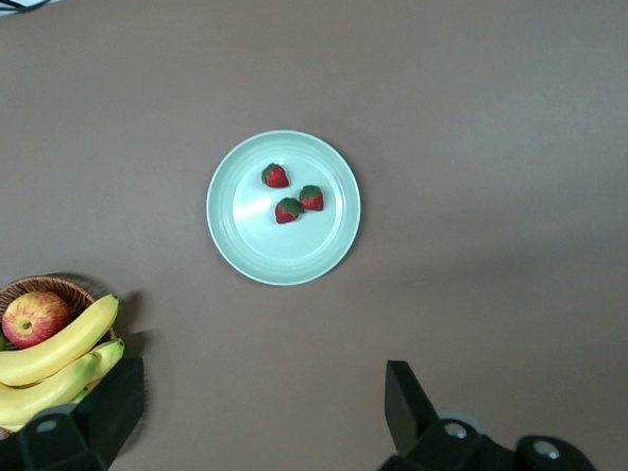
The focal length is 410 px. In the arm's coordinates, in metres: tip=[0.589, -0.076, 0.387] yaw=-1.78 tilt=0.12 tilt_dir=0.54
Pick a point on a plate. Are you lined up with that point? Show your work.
Plate: pixel (256, 244)
Spot straight below the gripper: (308, 275)
Offset right in the image ≈ -0.068 m
Offset up in the image ≈ 0.042 m
Image right, in the arm's axes = (cos(yaw), sin(yaw)) = (cos(-1.78), sin(-1.78)) = (-0.208, -0.978)
Image up, in the arm's axes = (-sin(yaw), cos(yaw)) = (0.978, -0.208)
Move = offset right × image right + offset up × image up = -0.068 × (-0.208, -0.978) + 0.042 × (0.978, -0.208) = (0.055, 0.058) m
Target = tip + move = (0.589, -0.076) + (0.055, 0.058) = (0.644, -0.018) m
Distance to move = √(0.055² + 0.058²) = 0.080 m
Lined up (within 0.02 m)? 0.080 ≥ 0.02, so no
